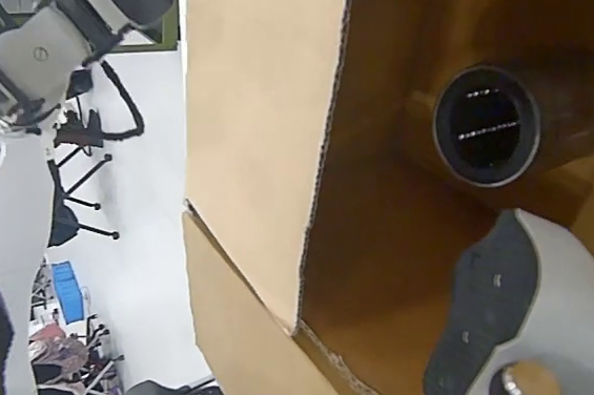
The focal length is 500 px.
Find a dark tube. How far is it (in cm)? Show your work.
Position in the image: (564, 107)
Edge pixels: (511, 57), (551, 169)
Apparent span = √((551 − 511)² + (169 − 57)²) = 119 px
True span ≈ 4.8 cm
Depth = focal length × true span ÷ apparent span = 500 × 4.8 ÷ 119 = 20.2 cm
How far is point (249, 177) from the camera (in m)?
0.204
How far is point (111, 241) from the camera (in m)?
3.676
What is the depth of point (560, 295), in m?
0.077
